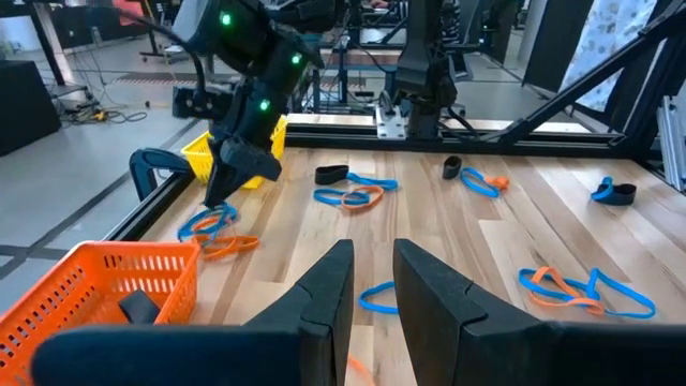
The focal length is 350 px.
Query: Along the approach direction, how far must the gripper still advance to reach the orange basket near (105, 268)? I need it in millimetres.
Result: 177 millimetres.
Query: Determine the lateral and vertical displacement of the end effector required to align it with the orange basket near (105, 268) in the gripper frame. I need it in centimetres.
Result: Left by 23.1 centimetres and down by 11.6 centimetres.
